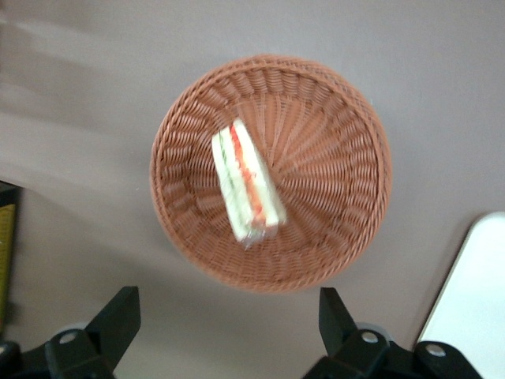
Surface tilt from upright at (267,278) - 34 deg
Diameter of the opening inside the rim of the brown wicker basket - 10.8 inches
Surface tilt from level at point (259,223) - 23 deg
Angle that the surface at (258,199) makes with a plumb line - 47 deg
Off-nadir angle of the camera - 13 deg
